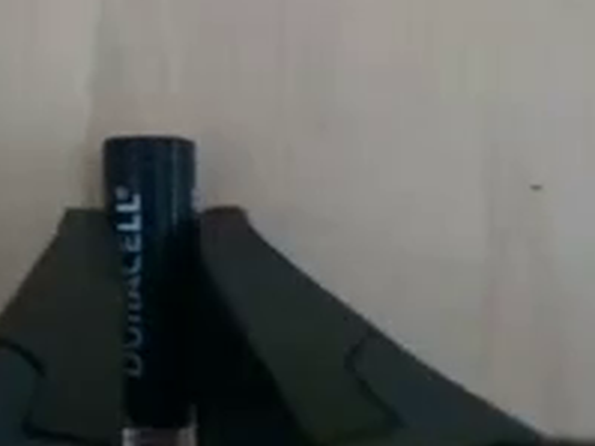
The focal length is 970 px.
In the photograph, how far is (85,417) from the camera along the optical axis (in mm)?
65

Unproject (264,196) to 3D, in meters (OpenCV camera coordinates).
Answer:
(-0.004, -0.003, 0.099)

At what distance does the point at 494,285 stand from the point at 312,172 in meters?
0.021

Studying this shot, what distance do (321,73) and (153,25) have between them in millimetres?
17

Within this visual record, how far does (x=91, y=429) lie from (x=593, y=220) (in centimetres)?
6.2

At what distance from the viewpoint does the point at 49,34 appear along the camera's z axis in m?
0.093

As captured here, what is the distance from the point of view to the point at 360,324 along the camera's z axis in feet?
0.277

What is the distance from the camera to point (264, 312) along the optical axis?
0.083 m

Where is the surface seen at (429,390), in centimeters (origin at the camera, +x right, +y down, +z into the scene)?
(0.9, 1.2, 7.5)

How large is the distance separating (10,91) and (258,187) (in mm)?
26

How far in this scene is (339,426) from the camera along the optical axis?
0.068m

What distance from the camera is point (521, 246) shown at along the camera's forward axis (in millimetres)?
105

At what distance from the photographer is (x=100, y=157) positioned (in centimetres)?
9.5

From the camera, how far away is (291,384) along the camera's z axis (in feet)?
0.238

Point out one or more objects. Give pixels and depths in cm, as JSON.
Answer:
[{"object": "single black battery", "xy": [145, 178], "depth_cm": 9.5}]
